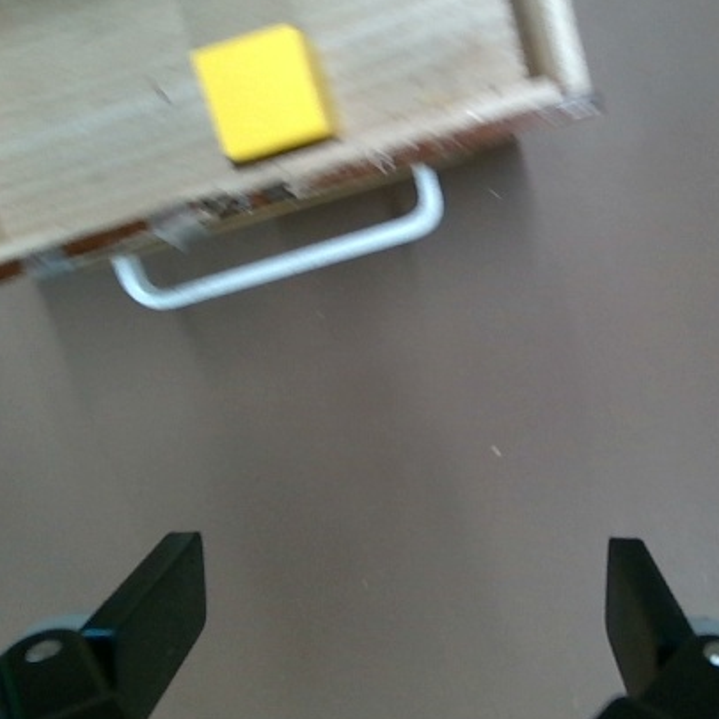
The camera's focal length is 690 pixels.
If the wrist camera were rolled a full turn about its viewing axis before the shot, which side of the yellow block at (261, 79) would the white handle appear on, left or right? Right.
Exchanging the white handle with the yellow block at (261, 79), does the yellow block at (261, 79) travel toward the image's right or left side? Right.
